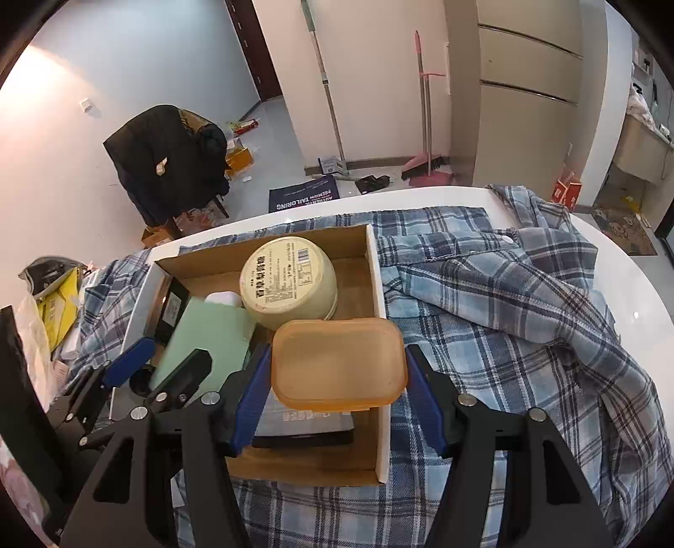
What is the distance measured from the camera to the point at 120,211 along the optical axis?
4.351 ft

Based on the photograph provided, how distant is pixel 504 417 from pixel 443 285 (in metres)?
0.148

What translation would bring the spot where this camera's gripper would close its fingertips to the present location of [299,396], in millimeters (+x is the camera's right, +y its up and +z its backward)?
(-16, -12, 28)

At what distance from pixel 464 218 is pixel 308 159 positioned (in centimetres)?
154.8

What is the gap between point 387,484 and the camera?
13.0 centimetres

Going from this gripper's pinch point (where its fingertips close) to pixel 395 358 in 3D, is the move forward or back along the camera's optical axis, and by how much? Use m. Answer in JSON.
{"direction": "back", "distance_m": 0.022}

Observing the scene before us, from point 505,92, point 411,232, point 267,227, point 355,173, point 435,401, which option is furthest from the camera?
point 355,173

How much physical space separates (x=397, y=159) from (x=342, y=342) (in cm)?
161.7

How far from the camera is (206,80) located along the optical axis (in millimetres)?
2017

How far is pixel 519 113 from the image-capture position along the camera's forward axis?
2.292 feet

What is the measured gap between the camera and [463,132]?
3.394ft

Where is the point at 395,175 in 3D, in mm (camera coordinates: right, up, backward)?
(361, 638, -1448)

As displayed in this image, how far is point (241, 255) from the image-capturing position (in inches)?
9.12

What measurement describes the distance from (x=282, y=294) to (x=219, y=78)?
3.573 meters

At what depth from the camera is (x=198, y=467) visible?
47 millimetres

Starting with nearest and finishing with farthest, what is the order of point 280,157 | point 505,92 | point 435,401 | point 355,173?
point 435,401, point 505,92, point 355,173, point 280,157

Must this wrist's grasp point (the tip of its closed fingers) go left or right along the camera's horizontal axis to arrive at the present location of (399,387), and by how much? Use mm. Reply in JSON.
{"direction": "right", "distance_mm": 26}

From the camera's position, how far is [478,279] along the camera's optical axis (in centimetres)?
18.7

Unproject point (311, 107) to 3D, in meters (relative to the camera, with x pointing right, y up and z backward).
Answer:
(-0.140, 0.994, -1.234)

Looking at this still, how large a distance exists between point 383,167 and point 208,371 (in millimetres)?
1629

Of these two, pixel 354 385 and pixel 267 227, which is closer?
pixel 354 385

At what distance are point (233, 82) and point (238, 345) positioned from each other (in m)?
3.867

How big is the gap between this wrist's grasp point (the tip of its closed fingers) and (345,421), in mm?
49

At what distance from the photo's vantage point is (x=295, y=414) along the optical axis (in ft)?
0.456

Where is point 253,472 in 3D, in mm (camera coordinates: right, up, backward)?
(-51, -119, -123)

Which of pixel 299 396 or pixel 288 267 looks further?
pixel 288 267

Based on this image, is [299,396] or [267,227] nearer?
[299,396]
